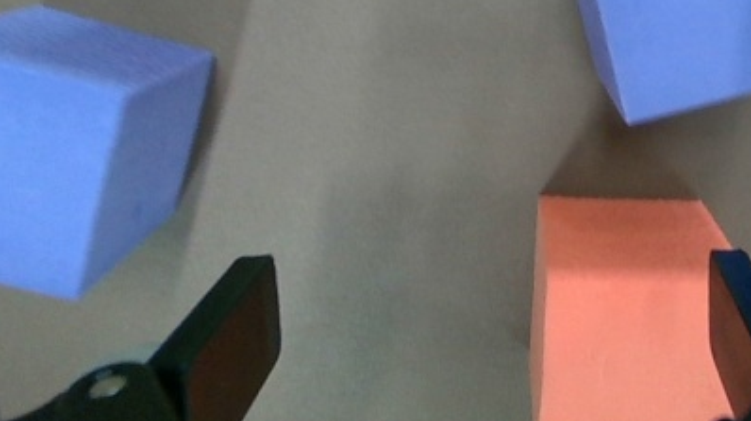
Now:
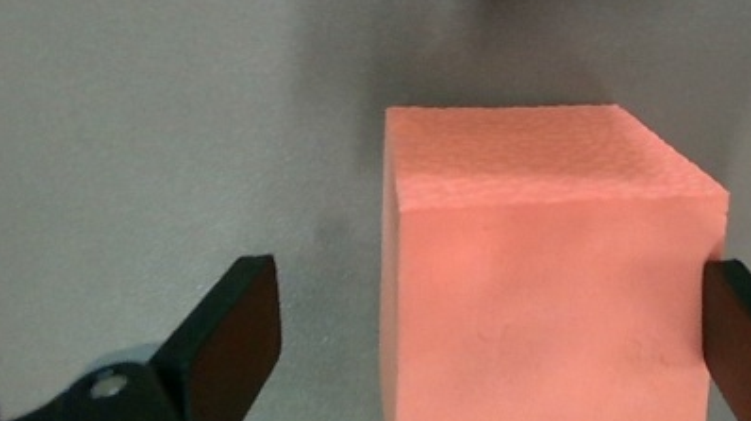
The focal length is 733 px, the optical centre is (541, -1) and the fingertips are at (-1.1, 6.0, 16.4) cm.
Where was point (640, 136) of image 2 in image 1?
[709, 232]
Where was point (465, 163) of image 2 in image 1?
[587, 247]
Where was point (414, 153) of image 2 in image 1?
[555, 237]
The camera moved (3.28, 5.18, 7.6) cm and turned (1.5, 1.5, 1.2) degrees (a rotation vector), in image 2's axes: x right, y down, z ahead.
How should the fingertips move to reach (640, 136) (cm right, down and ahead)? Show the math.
Same point in image 1: (709, 232)
Lens distortion: small
Corrected for the turn = (709, 232) rotated by (-1.5, -1.5, -1.2) degrees = (695, 249)
Parallax in y = 249 - 136 = 113 px
Pixels from centre = 249 - (-1) = 250 px
Depth = (focal length * move down - pixels from centre * move ahead) / parallax = (733 * 5.18 - 250 * 7.6) / 113 = (3796.94 - 1900) / 113 = 1896.94 / 113 = 16.8 cm
Right of the camera = (x - centre x) * depth / focal length = (640 - 541) * 16.8 / 733 = 2.3 cm
Down from the camera = (y - centre y) * depth / focal length = (136 - (-1)) * 16.8 / 733 = 3.1 cm
Offset = (right, down, depth) - fingertips = (2.3, 3.1, 16.8) - (-1.1, 6.0, 16.4) = (3.4, -2.9, 0.4) cm
Between the fingers? no
